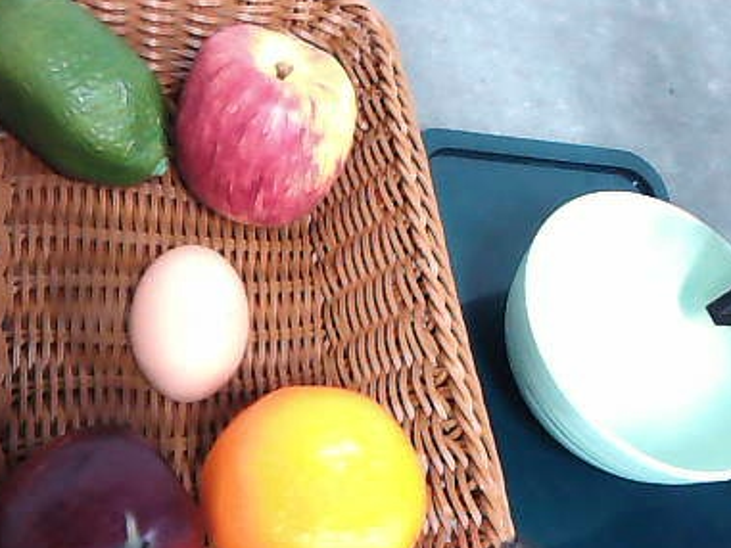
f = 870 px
**Question:** Can you confirm whether the apple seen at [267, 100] is wider than 5 centimetres? Answer yes or no.
**Answer:** Yes

**Question:** Which is it in the photo: is the apple to the left or to the right of the bowl seen at [660, 395]?
**Answer:** left

**Question:** To bring the orange seen at [315, 493] to the egg, should the robot move it toward the left or the right side of the image?
**Answer:** left

**Question:** To be at the orange seen at [315, 493], must the bowl seen at [660, 395] go farther from the camera or closer to it?
**Answer:** closer

**Question:** Assess: is the egg narrow enough for a finger spread of 10 centimetres? Answer yes or no.
**Answer:** Yes

